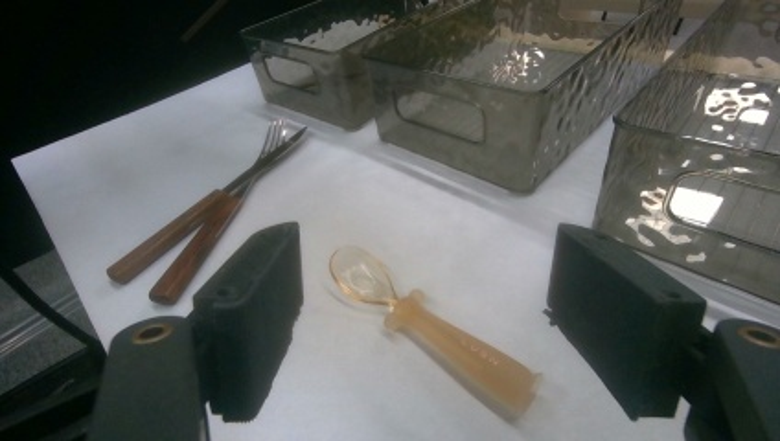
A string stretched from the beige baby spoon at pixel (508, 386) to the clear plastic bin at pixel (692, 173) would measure 12.9 centimetres.
